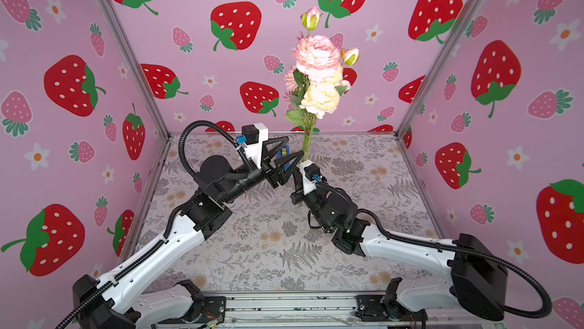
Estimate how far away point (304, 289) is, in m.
0.792
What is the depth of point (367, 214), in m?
0.627
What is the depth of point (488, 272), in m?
0.450
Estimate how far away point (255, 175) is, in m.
0.534
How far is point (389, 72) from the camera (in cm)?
102.1
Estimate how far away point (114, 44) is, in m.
0.874
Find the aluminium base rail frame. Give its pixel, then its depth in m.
(215, 318), 0.718 m
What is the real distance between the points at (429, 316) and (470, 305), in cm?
38.2
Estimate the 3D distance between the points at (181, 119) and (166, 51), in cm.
34.2
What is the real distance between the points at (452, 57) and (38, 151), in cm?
133.0
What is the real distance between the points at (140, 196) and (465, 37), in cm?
138.4
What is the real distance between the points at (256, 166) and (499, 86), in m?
0.765
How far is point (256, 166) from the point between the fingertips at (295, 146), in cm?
10.9
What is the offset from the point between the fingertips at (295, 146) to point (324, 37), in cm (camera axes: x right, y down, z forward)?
3.0, -17.1, -16.8
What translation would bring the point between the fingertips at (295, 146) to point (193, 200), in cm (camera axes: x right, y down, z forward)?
-22.2, 11.6, -5.5
